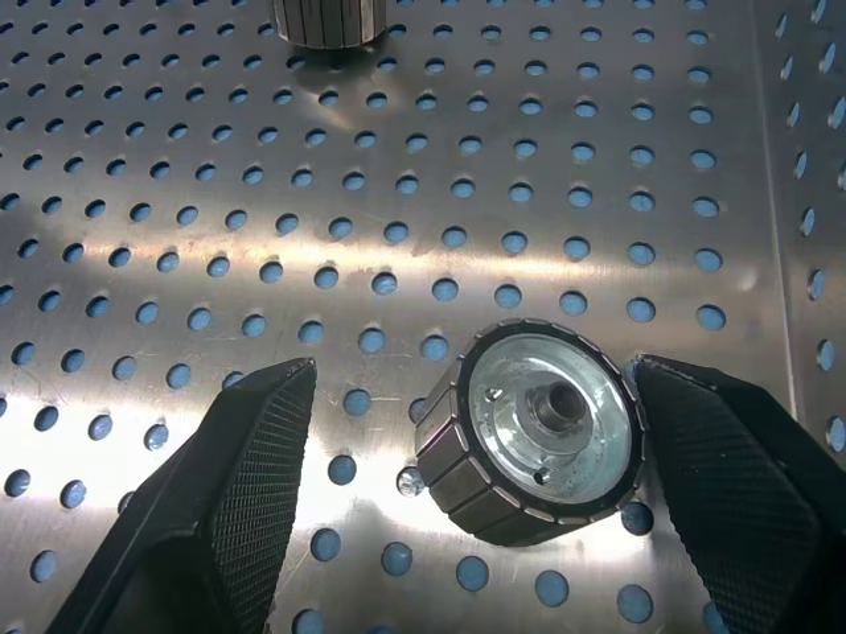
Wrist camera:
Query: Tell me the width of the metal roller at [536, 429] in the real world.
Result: 1.7 in.
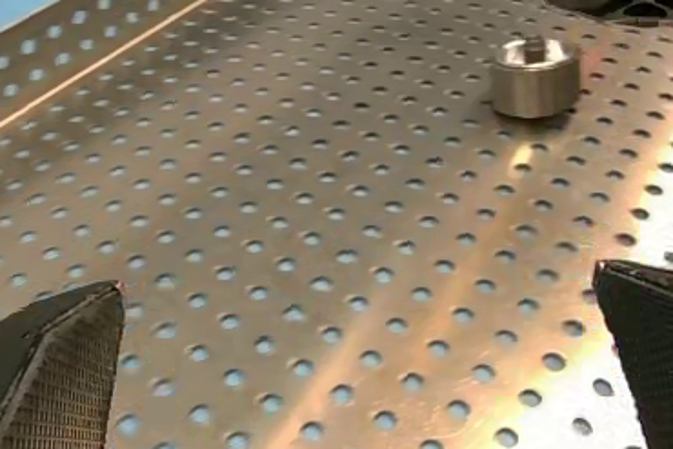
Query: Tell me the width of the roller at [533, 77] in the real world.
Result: 1.3 in.
